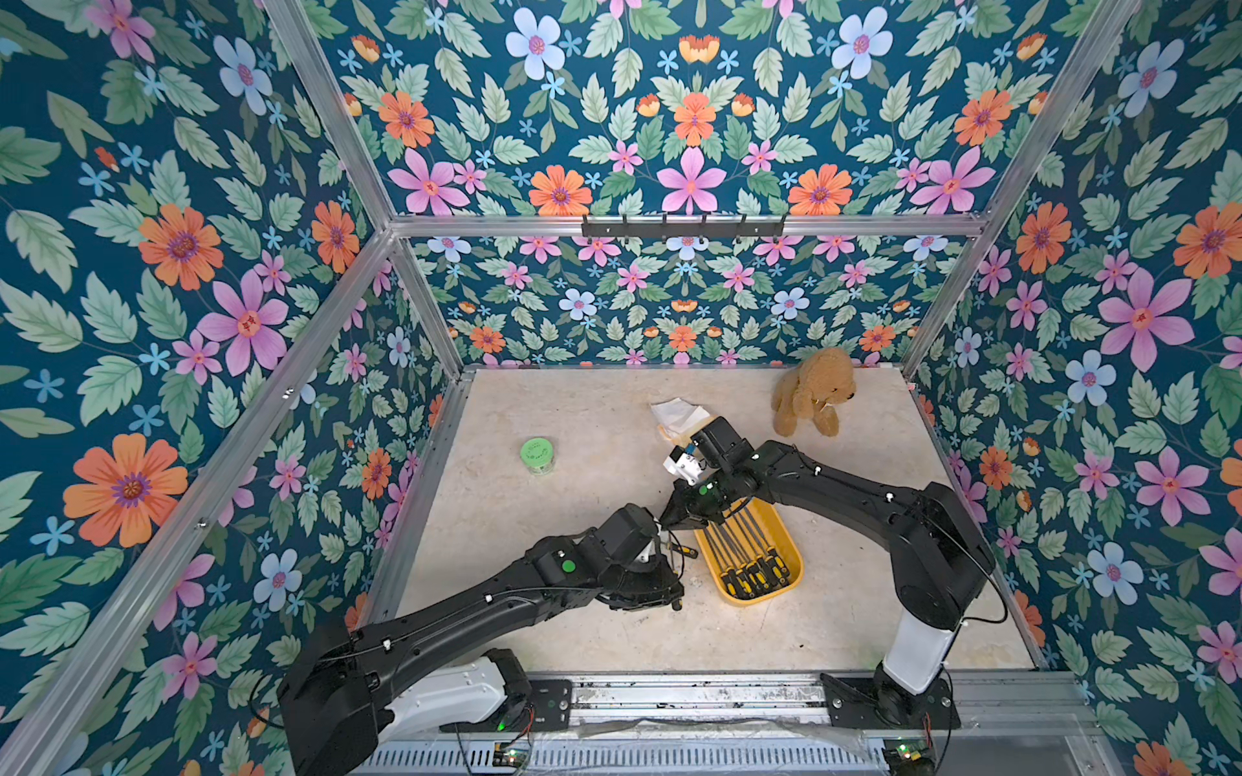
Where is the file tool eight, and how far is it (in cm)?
(691, 553), 90.0 cm
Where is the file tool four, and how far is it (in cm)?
(755, 571), 86.9 cm
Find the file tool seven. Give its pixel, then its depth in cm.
(729, 573), 87.7 cm
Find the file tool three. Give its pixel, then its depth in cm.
(755, 561), 89.7 cm
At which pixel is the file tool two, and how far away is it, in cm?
(768, 566), 88.5 cm
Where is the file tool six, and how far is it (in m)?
(739, 574), 0.878 m
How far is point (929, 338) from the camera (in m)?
1.170
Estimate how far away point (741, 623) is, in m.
0.837
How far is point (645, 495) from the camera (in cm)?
100.4
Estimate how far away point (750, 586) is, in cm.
85.7
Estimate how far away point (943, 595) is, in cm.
47.2
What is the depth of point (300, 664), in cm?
43.3
